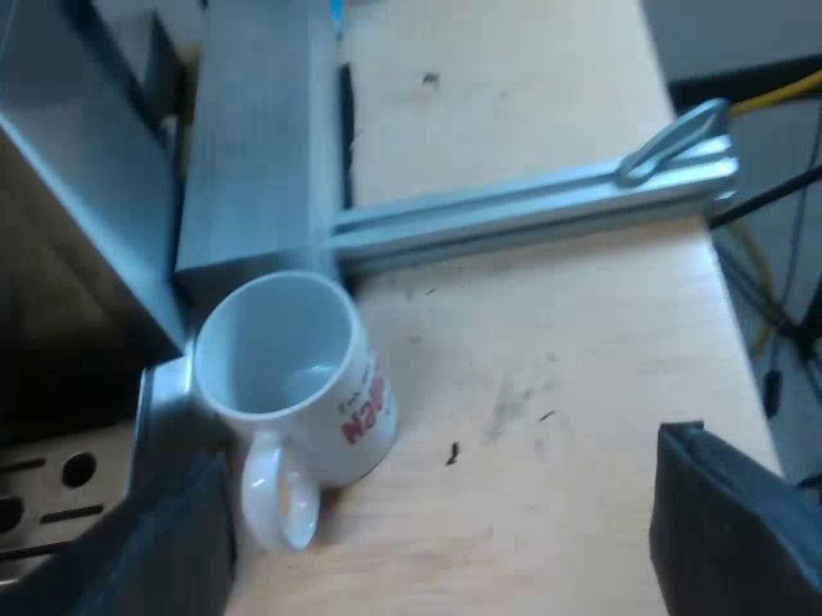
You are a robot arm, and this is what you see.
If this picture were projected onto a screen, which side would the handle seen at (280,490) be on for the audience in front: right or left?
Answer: Left.
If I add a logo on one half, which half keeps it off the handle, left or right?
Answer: Right.
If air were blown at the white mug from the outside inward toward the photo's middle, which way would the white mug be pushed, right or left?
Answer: Right.
